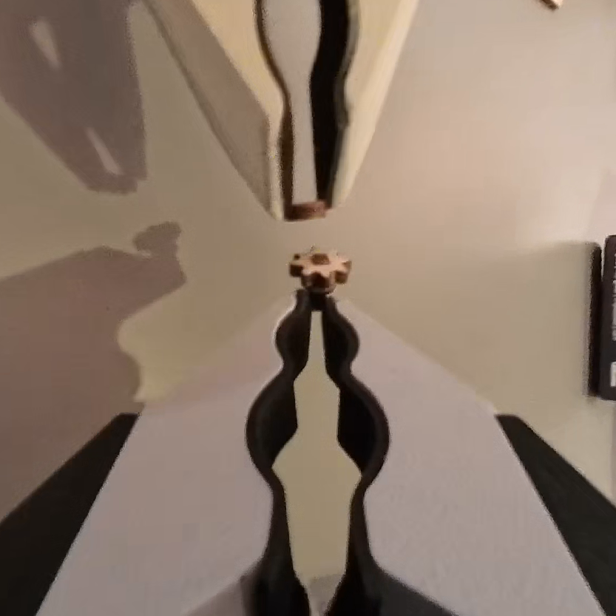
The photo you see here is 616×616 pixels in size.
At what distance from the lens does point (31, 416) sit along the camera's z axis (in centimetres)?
15.4

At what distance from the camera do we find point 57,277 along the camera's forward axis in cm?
16.2

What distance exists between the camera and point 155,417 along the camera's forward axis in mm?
95

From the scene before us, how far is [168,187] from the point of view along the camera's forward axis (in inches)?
7.23

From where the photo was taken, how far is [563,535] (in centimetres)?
7.2

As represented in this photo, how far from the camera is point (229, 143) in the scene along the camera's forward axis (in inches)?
4.98

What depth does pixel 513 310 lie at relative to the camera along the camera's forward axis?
297mm

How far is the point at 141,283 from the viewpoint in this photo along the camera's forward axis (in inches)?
6.93

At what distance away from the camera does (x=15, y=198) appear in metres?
0.16
